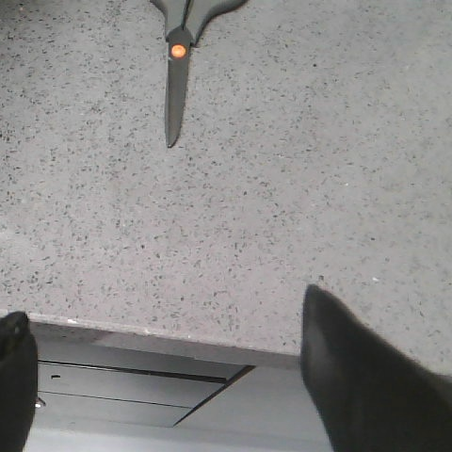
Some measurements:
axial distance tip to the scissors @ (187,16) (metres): 0.283
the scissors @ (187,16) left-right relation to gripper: right
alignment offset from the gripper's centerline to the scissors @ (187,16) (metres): right 0.014; up 0.088
